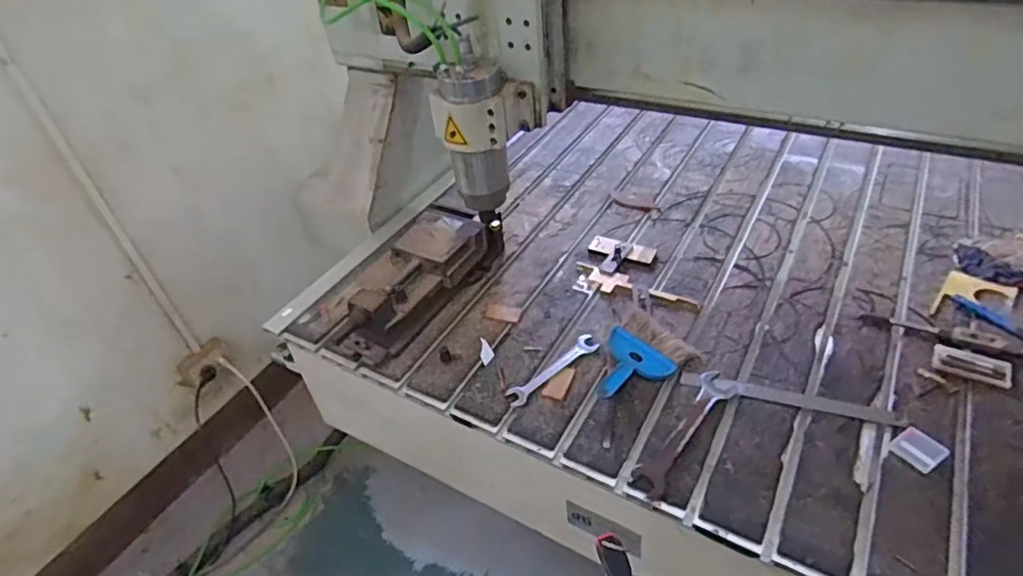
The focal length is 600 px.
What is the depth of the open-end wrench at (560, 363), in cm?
100.7
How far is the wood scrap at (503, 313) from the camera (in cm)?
112.1
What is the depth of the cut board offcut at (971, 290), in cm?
102.9
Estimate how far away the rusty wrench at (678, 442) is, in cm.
88.7
